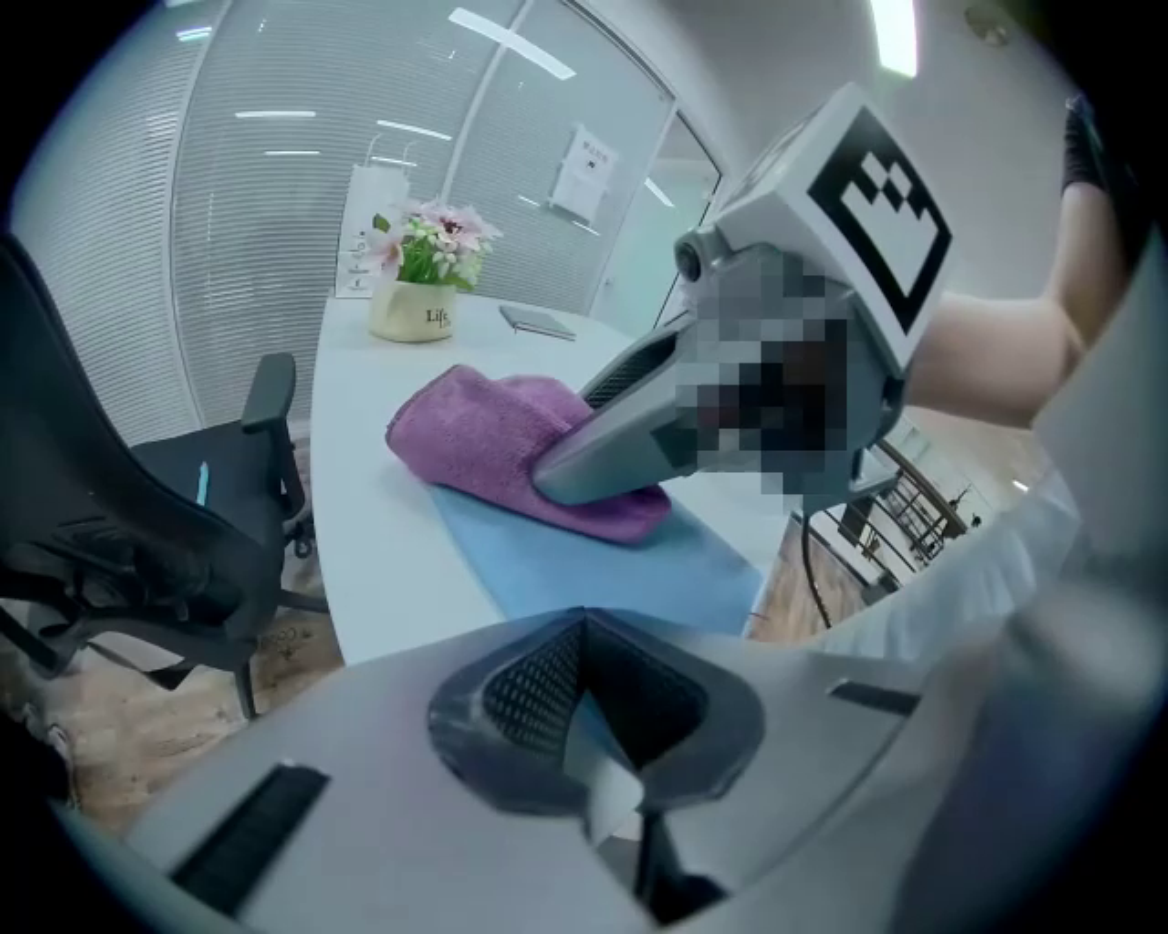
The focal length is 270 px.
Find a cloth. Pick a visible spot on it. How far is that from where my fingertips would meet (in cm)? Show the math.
Where the fingertips would meet: at (602, 596), depth ≈ 11.0 cm
Cloth: at (497, 438), depth ≈ 13.1 cm
Ahead = object depth − fingertip depth = 13.1 − 11.0 = 2.1 cm
Right of the fingertips ≈ -5.0 cm
Down from the fingertips ≈ -6.9 cm
Total distance = √(ahead² + right² + down²) = √(2.1² + (-5.0)² + (-6.9)²) = 8.8 cm
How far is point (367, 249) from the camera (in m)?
0.209
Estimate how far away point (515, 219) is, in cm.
107.3
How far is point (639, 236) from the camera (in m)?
1.688
